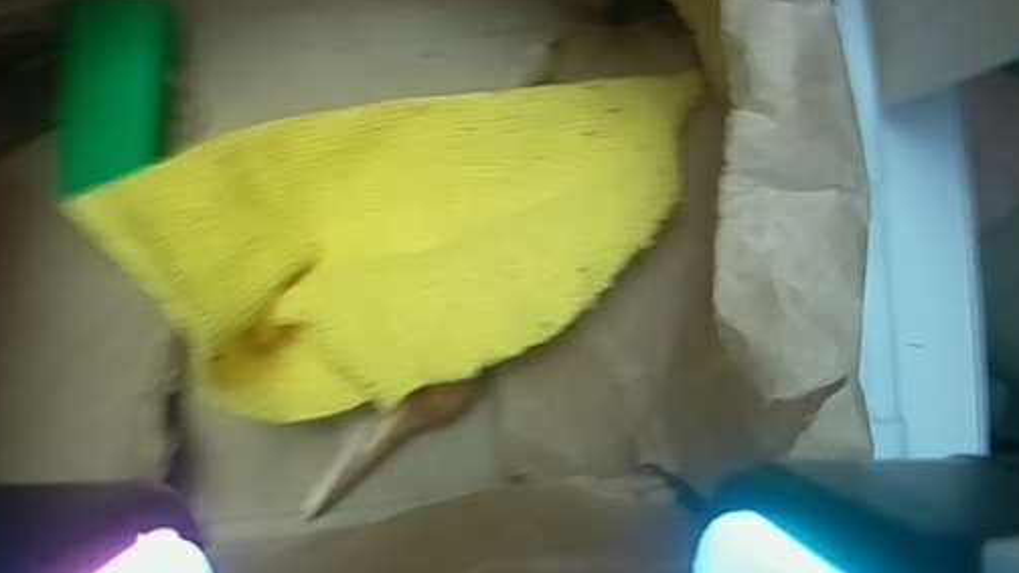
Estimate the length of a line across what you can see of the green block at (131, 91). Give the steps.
Real span ≈ 3.5 cm
Edges: (57, 87), (172, 94)
Span in pixels = √((172 - 57)² + (94 - 87)²) = 115 px
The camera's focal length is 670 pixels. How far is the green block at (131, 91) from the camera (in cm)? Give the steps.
Depth = focal length · real span / span in pixels = 670 · 3.5 / 115 = 20.4 cm
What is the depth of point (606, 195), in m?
0.19
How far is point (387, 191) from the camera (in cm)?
20.8
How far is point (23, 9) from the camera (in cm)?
20.1
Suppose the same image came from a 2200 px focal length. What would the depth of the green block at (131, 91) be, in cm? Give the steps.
Depth = focal length · real span / span in pixels = 2200 · 3.5 / 115 = 67.0 cm
